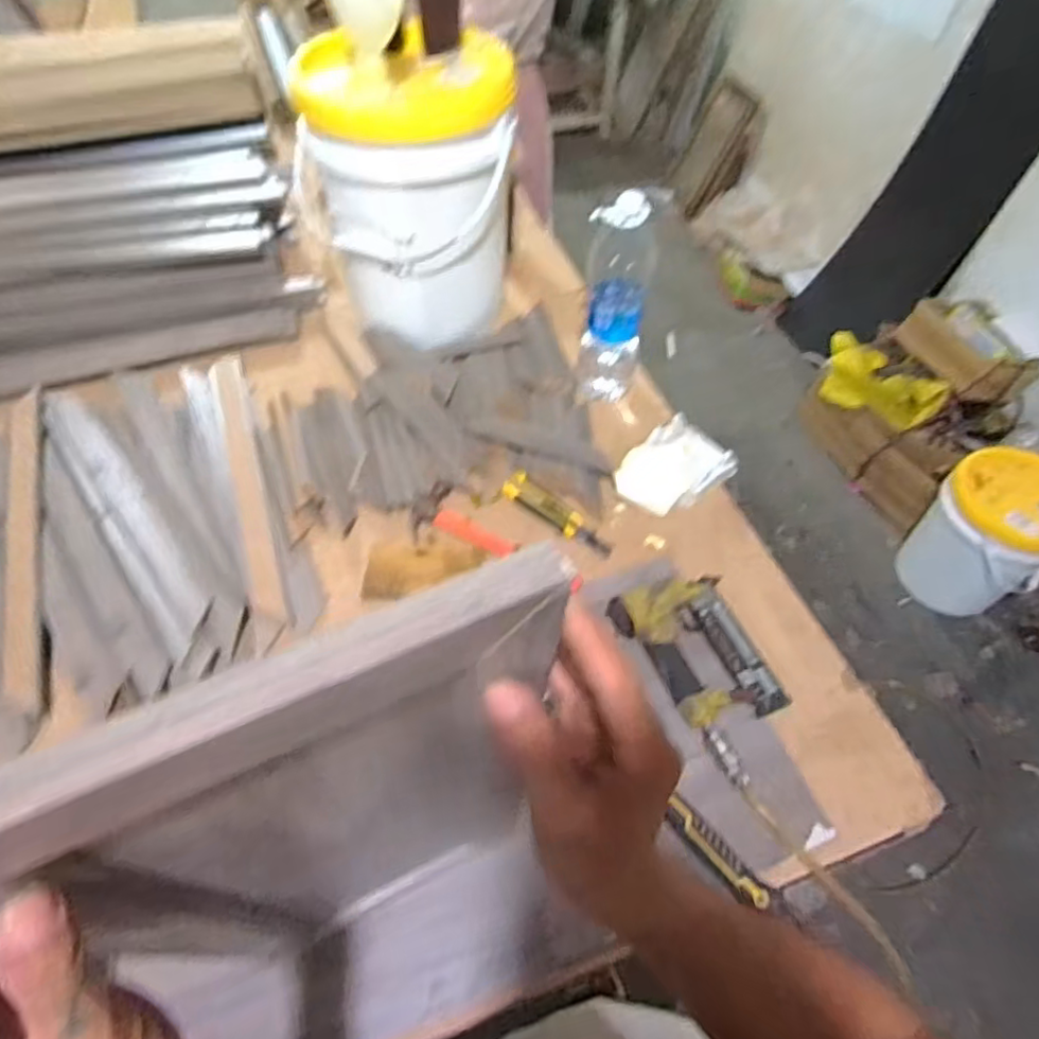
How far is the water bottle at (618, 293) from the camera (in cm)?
96.5
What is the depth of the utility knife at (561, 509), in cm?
90.8
